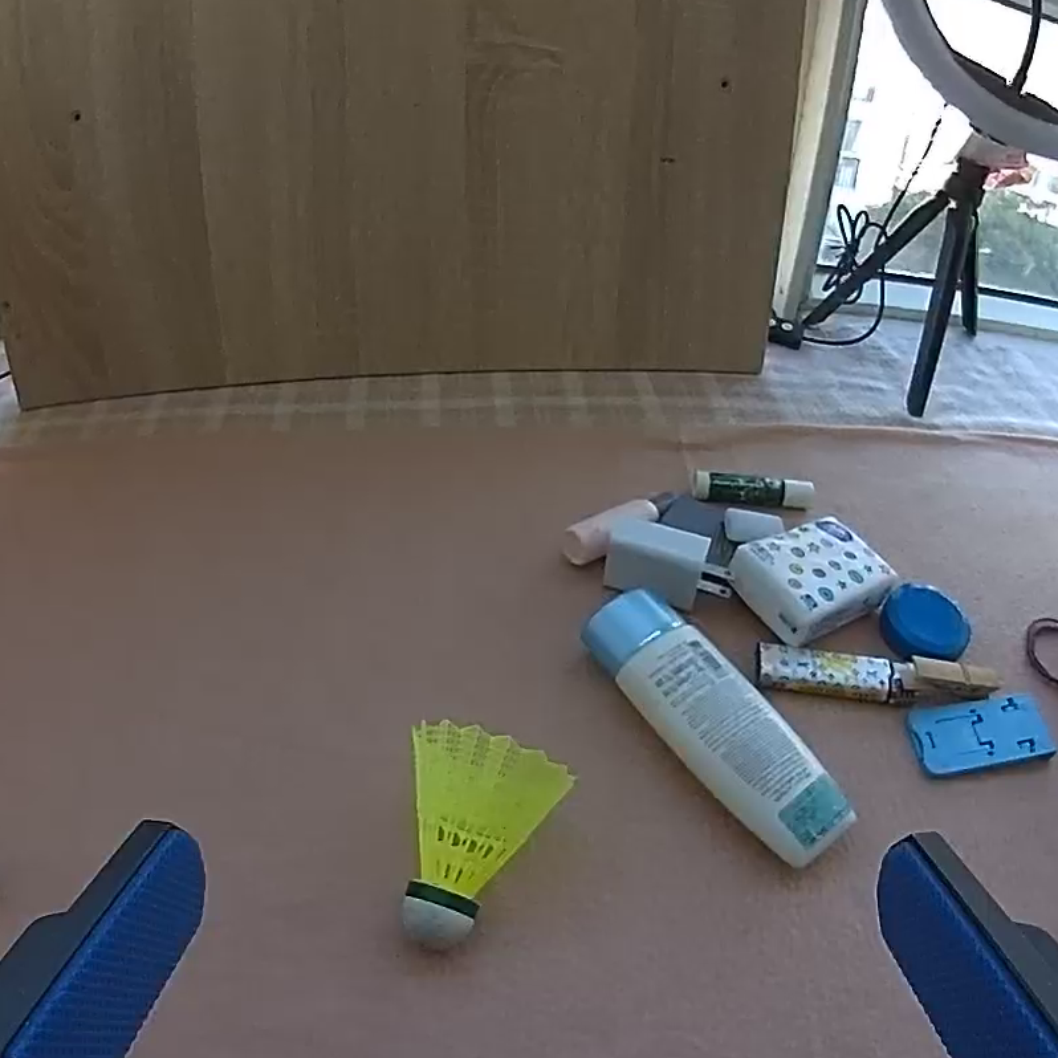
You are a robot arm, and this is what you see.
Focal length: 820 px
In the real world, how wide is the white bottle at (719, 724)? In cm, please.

roughly 4.5 centimeters

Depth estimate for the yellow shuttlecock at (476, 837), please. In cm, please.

roughly 28.2 centimeters

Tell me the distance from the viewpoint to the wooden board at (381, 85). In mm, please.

roughly 415 millimeters

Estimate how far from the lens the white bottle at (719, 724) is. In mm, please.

roughly 325 millimeters

